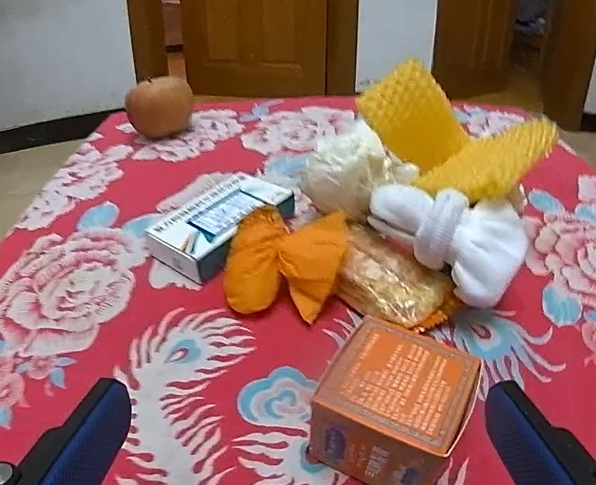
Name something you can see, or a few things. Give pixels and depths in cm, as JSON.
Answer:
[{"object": "orange cardboard box", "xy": [393, 416], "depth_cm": 12.0}, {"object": "flowered red tabletop", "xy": [55, 288], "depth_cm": 22.8}]

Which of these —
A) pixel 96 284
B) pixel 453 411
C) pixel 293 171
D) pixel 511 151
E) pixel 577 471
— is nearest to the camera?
pixel 577 471

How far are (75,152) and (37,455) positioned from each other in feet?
1.322

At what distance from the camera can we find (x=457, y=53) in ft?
6.627

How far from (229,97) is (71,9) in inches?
38.36

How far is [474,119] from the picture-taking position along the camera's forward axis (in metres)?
0.454

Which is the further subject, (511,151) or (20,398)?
(511,151)

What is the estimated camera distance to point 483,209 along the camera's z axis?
0.200m

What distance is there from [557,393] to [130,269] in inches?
9.80

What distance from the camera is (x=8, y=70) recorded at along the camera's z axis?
155.1 cm

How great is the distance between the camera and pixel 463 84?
2.163 meters

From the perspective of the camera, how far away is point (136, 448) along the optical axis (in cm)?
15.2

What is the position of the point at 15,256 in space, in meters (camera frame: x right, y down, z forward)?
(-0.205, 0.008, 0.257)

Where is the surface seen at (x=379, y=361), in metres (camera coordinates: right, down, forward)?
(0.028, 0.040, 0.138)

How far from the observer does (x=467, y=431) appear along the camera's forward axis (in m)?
0.158

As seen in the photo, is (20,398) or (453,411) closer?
(453,411)

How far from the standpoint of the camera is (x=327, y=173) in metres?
0.221

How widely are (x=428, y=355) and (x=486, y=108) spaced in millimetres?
457
